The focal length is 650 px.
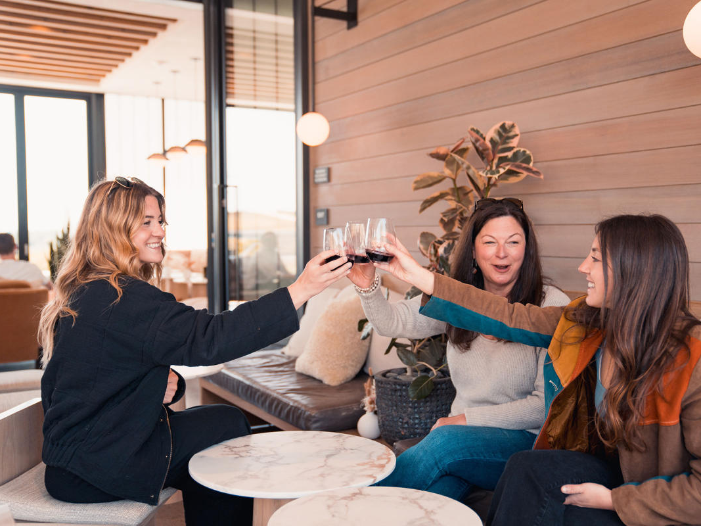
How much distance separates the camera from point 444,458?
165 centimetres

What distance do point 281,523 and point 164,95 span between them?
29.4 feet

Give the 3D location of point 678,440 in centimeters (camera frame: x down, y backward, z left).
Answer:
(34, -125, -64)

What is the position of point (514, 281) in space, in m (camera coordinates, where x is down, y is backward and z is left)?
(0.06, -1.98, -0.50)

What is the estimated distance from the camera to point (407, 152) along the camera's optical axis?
3371 mm

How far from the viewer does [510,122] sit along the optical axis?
2.43 m

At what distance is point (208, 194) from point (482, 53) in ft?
8.29

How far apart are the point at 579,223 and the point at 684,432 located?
1303mm

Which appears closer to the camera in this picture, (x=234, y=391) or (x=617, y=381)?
(x=617, y=381)

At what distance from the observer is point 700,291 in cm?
205

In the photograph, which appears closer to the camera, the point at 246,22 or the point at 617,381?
the point at 617,381

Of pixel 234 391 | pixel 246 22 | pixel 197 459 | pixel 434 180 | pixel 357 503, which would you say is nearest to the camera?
pixel 357 503

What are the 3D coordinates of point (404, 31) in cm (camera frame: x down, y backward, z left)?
(-120, -337, -28)

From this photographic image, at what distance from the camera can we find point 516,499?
4.47 feet

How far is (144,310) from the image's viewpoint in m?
1.57

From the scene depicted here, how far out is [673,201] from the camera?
6.92 feet

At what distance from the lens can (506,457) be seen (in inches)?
67.1

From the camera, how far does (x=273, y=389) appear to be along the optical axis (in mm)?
2966

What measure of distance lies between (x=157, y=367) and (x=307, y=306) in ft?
7.48

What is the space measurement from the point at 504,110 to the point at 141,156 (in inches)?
302

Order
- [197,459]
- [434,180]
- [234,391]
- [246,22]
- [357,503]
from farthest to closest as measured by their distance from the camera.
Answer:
[246,22]
[234,391]
[434,180]
[197,459]
[357,503]

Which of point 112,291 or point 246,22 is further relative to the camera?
point 246,22

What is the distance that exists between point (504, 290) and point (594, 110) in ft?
2.77
